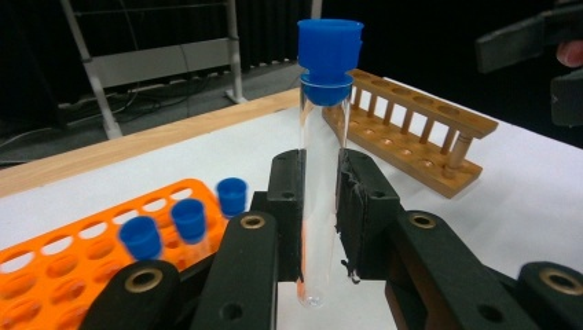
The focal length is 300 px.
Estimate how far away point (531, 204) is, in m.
0.329
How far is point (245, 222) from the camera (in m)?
0.072
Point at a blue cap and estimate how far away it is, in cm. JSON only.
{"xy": [187, 212], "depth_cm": 14.2}
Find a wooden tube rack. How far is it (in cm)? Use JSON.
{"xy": [433, 162], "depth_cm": 35.9}
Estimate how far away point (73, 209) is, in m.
0.297
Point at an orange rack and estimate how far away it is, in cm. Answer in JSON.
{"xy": [59, 267], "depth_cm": 19.3}
